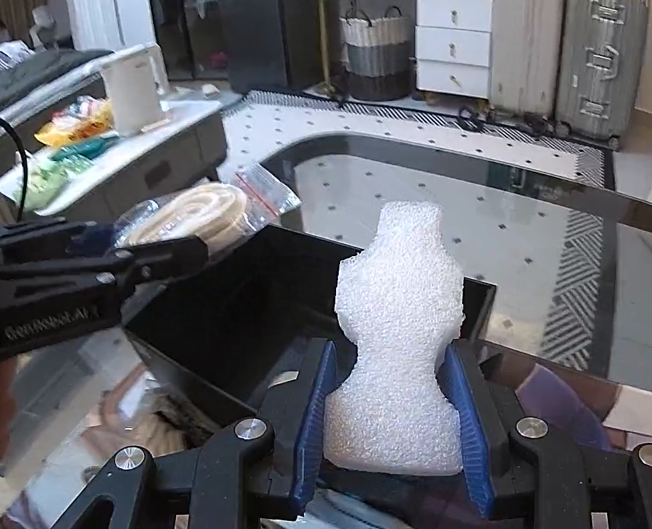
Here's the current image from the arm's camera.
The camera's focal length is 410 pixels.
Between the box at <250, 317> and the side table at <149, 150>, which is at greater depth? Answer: For the box at <250, 317> versus the side table at <149, 150>, the deeper object is the side table.
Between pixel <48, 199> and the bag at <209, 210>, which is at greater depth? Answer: For pixel <48, 199> versus the bag at <209, 210>, the deeper object is pixel <48, 199>.
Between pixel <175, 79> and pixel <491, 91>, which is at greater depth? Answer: For pixel <175, 79> versus pixel <491, 91>, the deeper object is pixel <175, 79>.
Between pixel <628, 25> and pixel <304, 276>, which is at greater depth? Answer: For pixel <628, 25> versus pixel <304, 276>, the deeper object is pixel <628, 25>.
